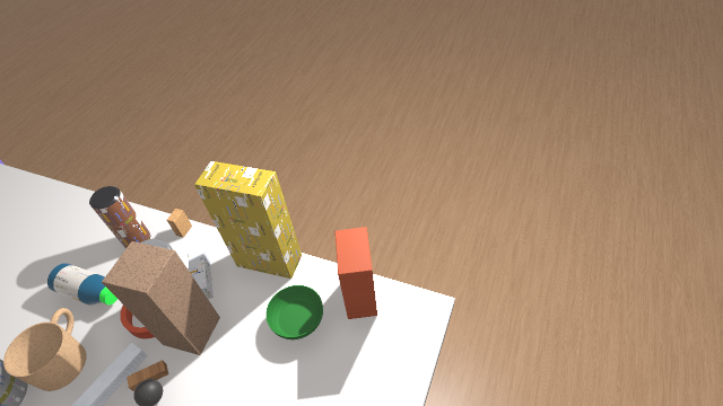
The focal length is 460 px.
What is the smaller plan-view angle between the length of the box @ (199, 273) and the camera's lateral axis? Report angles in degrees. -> approx. 74°
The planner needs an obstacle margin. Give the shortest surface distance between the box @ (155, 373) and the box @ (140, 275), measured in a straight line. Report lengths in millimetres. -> approx. 26 millimetres
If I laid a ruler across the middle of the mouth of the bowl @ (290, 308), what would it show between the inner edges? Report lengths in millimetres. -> approx. 90 millimetres
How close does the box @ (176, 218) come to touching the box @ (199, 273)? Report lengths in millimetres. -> approx. 74 millimetres
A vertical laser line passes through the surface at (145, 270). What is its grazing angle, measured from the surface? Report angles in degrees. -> approx. 90°
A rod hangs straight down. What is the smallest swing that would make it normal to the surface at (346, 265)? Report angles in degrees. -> approx. 0°
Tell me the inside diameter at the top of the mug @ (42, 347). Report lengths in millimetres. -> approx. 82 millimetres
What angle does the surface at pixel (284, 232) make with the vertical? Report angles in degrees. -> approx. 0°
